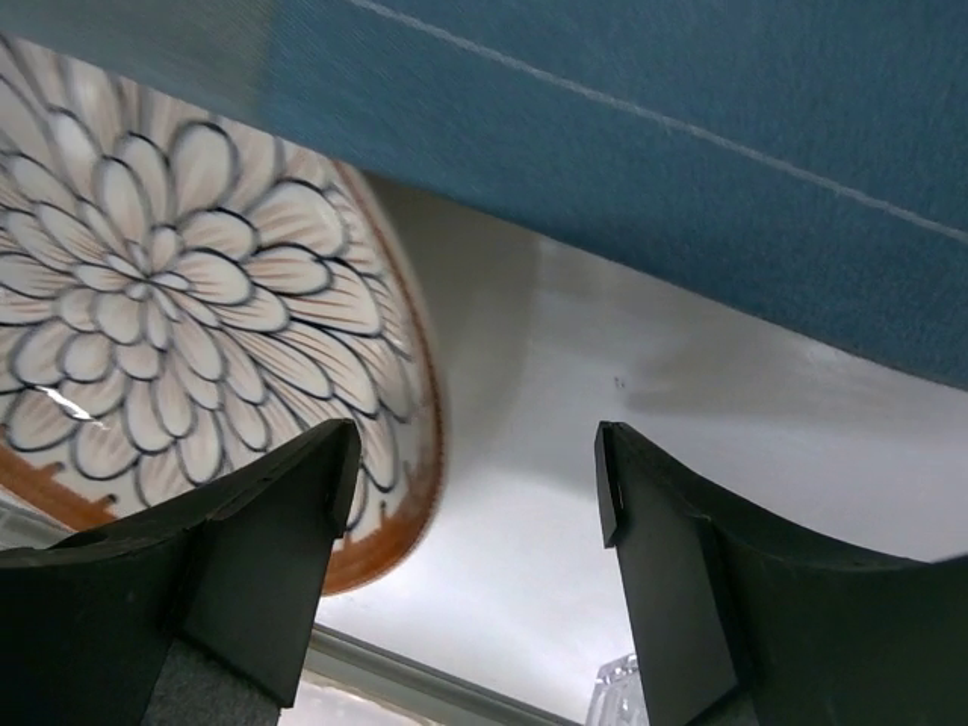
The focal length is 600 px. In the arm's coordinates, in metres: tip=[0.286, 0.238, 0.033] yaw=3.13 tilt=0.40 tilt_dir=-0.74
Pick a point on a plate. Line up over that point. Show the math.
Plate: pixel (209, 295)
Spot straight below the gripper: (474, 434)
Error right in the image ~ -0.081 m
Error up in the image ~ 0.021 m
Image right, in the arm's axes = (cos(yaw), sin(yaw)) = (cos(3.13), sin(3.13)) = (-1.000, 0.012)
Image up, in the arm's axes = (-sin(yaw), cos(yaw)) = (-0.012, -1.000)
Move = error right * image right + error up * image up = -0.081 * (-1.000, 0.012) + 0.021 * (-0.012, -1.000) = (0.081, -0.022) m
Target = tip + move = (0.286, 0.238) + (0.081, -0.022) = (0.367, 0.216) m
Distance to move = sqrt(0.081**2 + (-0.022)**2) = 0.084 m
Lined up before moving (within 0.02 m)? 0.084 >= 0.02, so no
